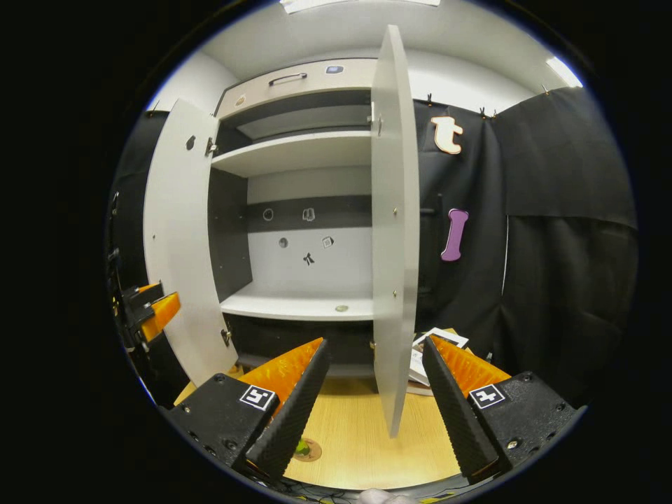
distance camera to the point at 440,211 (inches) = 36
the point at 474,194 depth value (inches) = 35
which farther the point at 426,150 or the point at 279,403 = point at 426,150
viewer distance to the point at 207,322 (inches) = 18
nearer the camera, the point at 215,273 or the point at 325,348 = point at 325,348
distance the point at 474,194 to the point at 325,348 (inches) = 44
